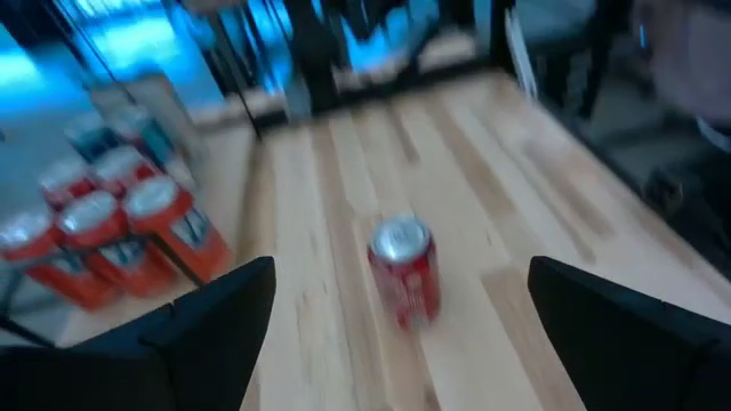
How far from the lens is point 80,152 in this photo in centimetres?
47.6

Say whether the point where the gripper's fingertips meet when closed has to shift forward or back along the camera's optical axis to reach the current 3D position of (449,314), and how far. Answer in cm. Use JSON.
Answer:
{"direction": "forward", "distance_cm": 31.7}

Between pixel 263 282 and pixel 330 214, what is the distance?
1.589 feet

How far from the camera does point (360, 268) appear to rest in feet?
1.621

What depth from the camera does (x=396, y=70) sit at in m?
0.841

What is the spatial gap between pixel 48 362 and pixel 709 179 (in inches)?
21.48

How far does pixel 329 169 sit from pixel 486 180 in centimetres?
27.0

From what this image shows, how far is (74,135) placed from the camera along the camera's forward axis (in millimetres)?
487

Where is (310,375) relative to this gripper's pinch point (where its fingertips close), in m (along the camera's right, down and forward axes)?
(-0.074, 0.160, 0.290)

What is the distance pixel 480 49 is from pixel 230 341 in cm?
95.9

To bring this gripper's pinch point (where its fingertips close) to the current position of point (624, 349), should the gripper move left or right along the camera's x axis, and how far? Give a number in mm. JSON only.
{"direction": "right", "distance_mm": 40}

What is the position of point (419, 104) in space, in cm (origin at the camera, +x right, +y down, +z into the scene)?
(10.8, -22.5, 78.9)

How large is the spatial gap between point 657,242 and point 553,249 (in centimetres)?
12.1

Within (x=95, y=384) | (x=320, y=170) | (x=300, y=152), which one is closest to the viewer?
(x=95, y=384)

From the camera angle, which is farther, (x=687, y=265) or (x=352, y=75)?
(x=352, y=75)

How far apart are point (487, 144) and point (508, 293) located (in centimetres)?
31.0

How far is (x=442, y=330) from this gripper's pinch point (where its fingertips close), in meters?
0.333

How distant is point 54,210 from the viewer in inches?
15.50

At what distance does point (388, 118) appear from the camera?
76.3 cm

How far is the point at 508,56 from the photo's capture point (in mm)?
804

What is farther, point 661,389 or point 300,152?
point 300,152

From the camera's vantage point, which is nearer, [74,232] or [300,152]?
[74,232]

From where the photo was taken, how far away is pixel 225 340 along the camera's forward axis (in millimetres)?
77

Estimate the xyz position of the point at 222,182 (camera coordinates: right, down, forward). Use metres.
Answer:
(-0.237, -0.045, 0.595)

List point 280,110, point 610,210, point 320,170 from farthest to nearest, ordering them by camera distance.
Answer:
point 280,110 → point 320,170 → point 610,210

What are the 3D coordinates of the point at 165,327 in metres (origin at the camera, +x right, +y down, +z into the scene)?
(-0.036, 0.021, 0.064)

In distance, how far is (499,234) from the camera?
501mm
